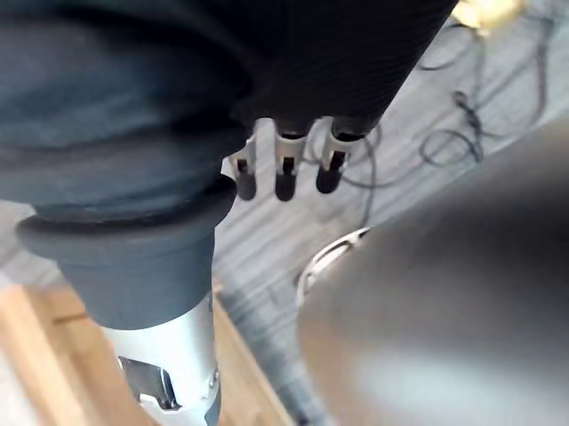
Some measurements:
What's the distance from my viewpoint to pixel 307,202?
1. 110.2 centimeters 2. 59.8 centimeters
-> 2
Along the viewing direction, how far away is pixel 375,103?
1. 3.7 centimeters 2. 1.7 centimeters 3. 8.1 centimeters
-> 3
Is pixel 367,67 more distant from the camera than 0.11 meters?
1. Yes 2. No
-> 2
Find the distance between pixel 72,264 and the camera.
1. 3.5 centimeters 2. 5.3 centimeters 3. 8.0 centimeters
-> 2
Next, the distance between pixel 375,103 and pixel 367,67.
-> 1.7 centimeters.
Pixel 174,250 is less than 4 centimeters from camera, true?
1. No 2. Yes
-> 1
